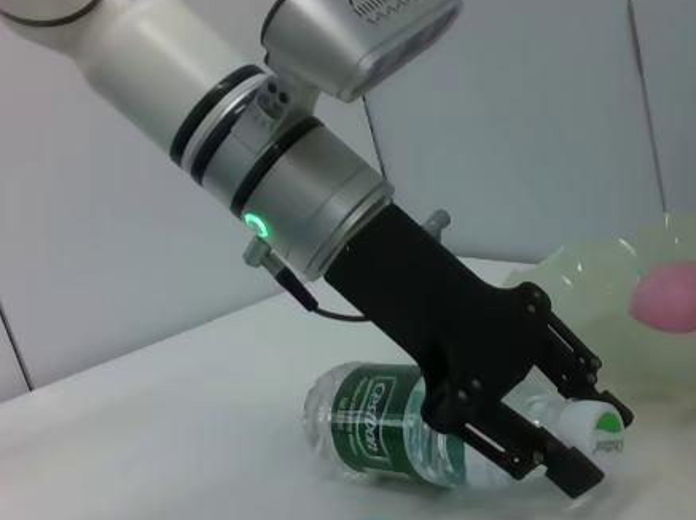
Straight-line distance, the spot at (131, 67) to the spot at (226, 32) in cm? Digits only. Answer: 55.6
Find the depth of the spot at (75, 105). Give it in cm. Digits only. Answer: 89.9
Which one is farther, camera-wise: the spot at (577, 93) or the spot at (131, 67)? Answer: spot at (577, 93)
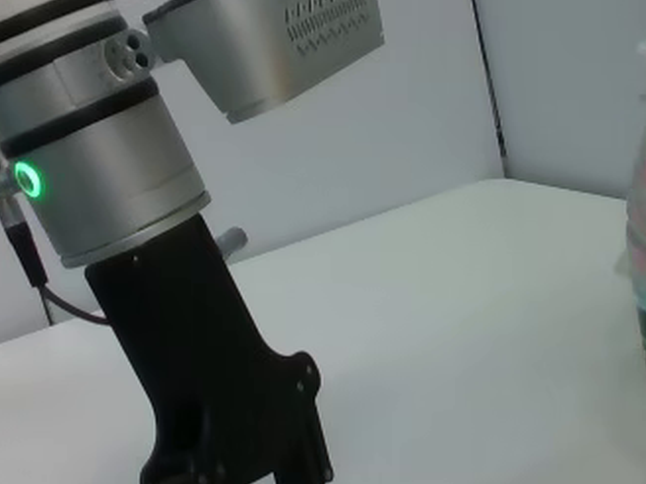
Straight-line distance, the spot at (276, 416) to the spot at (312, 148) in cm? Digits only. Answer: 58.2
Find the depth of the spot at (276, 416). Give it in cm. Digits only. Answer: 42.7
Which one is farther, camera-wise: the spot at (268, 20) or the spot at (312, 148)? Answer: spot at (312, 148)
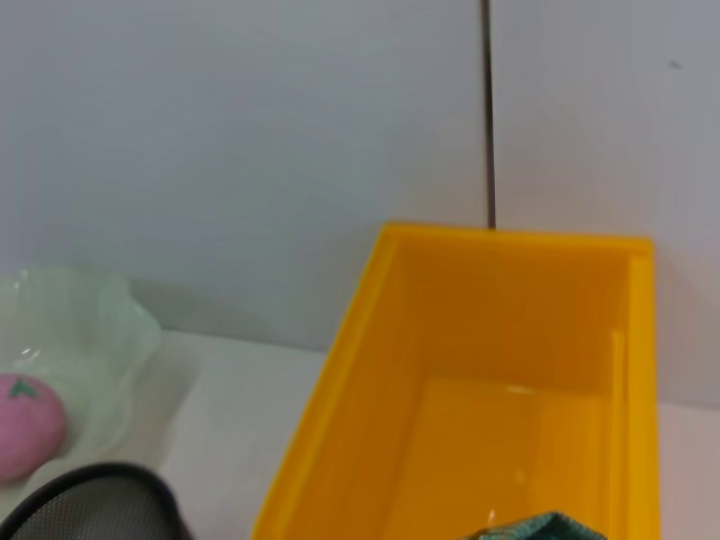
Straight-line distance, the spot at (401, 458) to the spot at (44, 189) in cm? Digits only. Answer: 29.7
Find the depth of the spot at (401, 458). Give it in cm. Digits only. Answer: 40.5
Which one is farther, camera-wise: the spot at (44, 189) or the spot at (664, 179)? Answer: spot at (44, 189)
